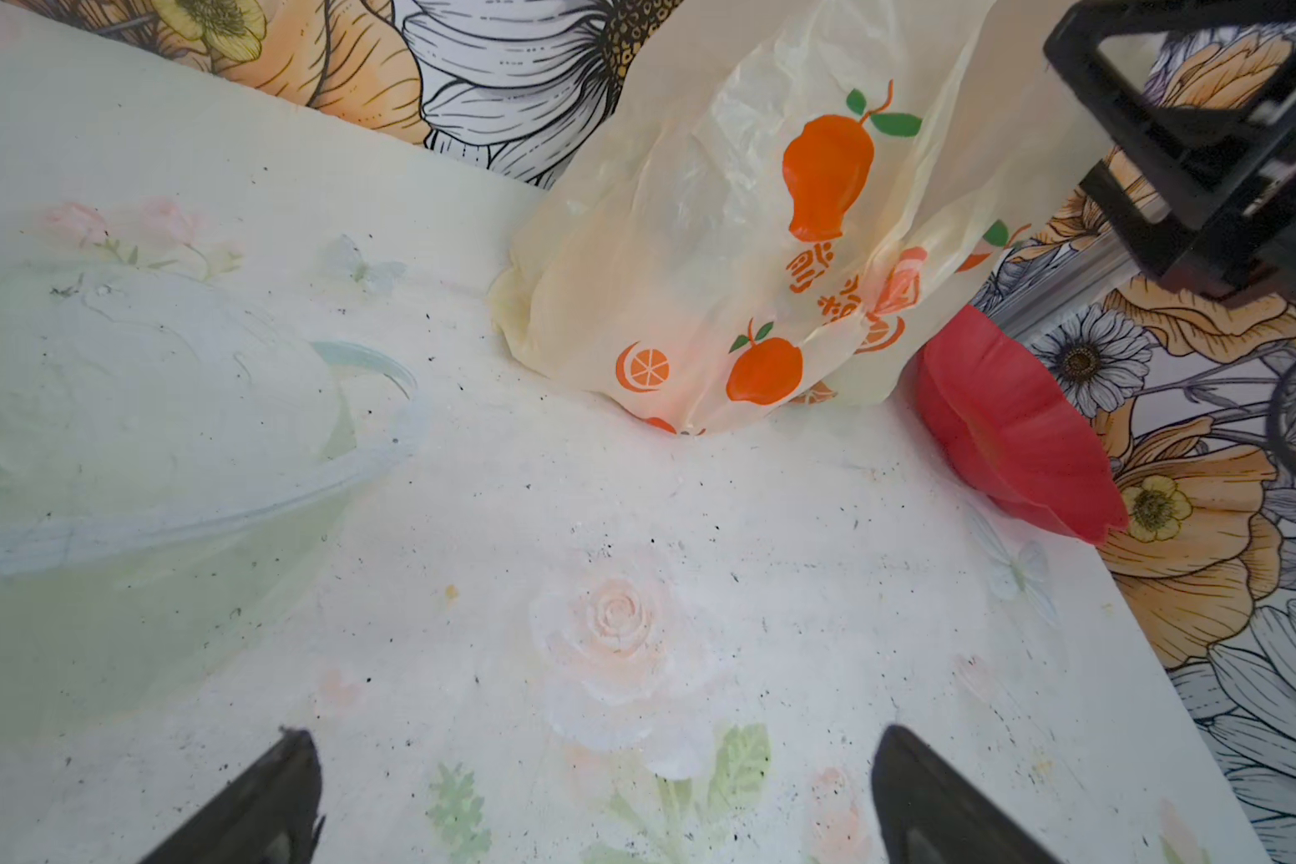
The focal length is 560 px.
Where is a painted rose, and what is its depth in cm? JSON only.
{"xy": [629, 659], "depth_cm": 28.7}
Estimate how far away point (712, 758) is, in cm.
28.1
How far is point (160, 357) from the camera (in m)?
0.26
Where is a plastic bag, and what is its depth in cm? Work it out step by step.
Position in the image: (762, 234)
Edge pixels: (674, 14), (982, 279)
Apparent span = sqrt((982 - 674)^2 + (279 - 14)^2) = 406 px
True span ≈ 20.3 cm
Depth = focal length * true span / apparent span = 560 * 20.3 / 406 = 28.0 cm
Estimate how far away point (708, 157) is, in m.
0.24
